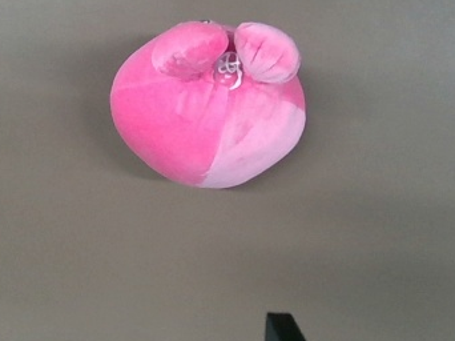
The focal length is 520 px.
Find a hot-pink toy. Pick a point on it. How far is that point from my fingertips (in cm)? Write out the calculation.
Where the fingertips would meet: at (119, 325), depth ~ 16.4 cm
Hot-pink toy: at (208, 99), depth ~ 41.9 cm
Ahead = object depth - fingertip depth = 41.9 - 16.4 = 25.5 cm
Right of the fingertips ~ 5.5 cm
Down from the fingertips ~ -9.1 cm
Total distance = sqrt(ahead**2 + right**2 + down**2) = sqrt(25.5**2 + 5.5**2 + (-9.1)**2) = 27.6 cm
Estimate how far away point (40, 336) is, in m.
0.627
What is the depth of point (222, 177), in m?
0.465
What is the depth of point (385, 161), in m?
0.564
